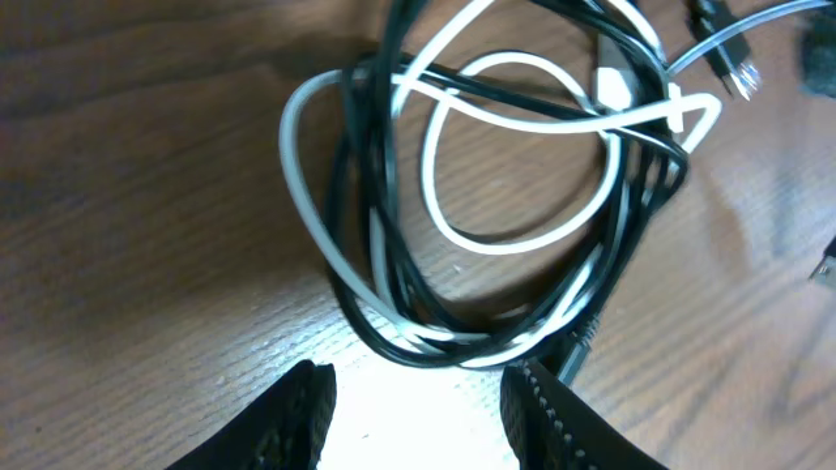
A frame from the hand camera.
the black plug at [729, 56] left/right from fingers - Right: 13.1 centimetres.
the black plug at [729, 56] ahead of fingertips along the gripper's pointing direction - 12.2 centimetres.
